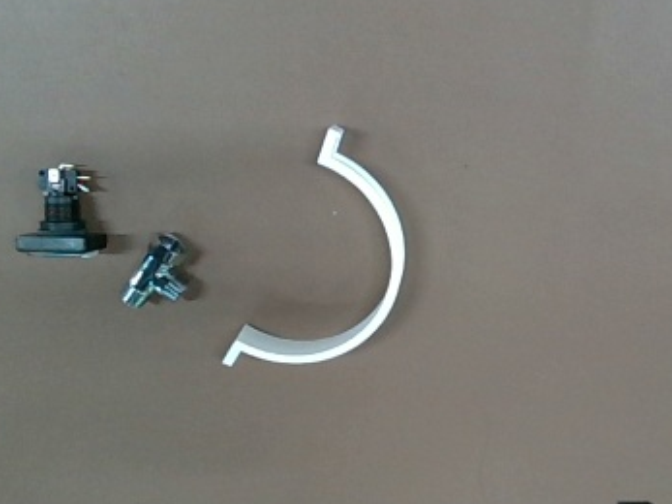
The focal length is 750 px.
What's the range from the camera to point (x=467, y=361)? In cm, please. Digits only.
56.0

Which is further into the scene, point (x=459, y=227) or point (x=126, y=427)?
point (x=126, y=427)

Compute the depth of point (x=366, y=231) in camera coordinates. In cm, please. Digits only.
54.5

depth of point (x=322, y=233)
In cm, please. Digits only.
55.0

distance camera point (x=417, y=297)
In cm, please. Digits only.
55.2

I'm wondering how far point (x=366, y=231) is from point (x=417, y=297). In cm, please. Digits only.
6.1

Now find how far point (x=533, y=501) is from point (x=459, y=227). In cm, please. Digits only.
23.3

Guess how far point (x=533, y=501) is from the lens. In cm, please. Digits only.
58.5

